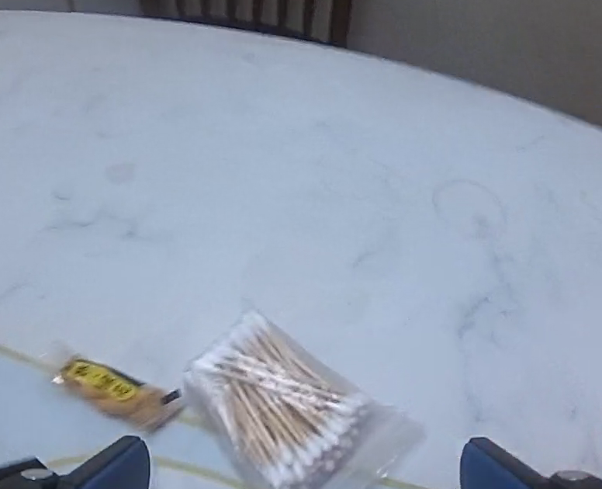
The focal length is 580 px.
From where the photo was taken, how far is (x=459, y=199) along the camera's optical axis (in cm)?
33.7

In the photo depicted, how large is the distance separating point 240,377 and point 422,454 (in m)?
0.087

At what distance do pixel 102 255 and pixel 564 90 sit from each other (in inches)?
40.86

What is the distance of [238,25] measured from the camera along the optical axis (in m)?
1.077

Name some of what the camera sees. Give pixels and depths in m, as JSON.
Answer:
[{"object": "small yellow-labelled snack packet", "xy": [111, 390], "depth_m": 0.236}]

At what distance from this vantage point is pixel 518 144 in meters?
0.372

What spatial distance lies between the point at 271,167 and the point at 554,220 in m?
0.176

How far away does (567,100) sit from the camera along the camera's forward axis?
1071 millimetres

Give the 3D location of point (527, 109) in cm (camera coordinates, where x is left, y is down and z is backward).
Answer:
(-16.6, -10.3, -39.8)

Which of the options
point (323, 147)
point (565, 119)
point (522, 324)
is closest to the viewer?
point (522, 324)

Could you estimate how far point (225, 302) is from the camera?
0.943 feet

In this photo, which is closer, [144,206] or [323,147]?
[144,206]

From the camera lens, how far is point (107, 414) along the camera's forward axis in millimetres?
248

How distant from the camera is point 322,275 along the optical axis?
0.299 metres

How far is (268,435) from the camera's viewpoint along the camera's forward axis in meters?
0.224

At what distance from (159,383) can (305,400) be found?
2.85 inches

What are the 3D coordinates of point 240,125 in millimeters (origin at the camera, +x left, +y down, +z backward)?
(39, -79, -374)

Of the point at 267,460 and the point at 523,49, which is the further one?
the point at 523,49
